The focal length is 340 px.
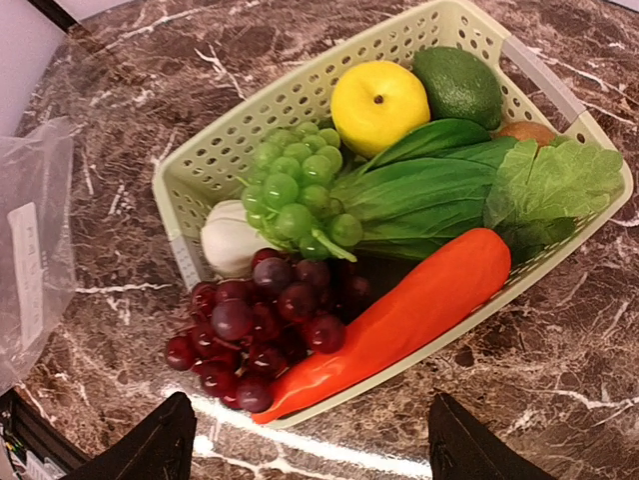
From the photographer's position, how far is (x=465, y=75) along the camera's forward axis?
219 mm

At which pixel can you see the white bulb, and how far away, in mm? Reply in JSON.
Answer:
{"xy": [228, 241], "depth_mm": 221}

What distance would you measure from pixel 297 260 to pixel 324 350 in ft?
0.192

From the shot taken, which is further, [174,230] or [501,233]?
[174,230]

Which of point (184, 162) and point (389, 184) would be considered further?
point (184, 162)

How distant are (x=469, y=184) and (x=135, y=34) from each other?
54.5 centimetres

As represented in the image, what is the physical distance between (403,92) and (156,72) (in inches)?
13.70

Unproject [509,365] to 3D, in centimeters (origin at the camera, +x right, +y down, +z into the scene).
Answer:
(15.7, 9.8, 22.6)

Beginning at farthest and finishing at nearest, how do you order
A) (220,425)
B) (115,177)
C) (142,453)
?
(115,177) → (220,425) → (142,453)

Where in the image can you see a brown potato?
[526,131]

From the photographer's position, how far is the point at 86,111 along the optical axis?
16.60 inches

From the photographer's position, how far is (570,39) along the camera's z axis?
0.867 feet

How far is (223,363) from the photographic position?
16.6cm

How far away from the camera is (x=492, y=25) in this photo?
201 mm

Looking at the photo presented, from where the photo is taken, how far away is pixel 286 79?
231 mm

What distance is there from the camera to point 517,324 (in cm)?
23.2

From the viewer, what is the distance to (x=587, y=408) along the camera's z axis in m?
0.197

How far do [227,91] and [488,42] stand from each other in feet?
0.888

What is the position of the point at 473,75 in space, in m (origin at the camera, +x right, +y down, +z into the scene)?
(0.124, -0.125, 0.218)
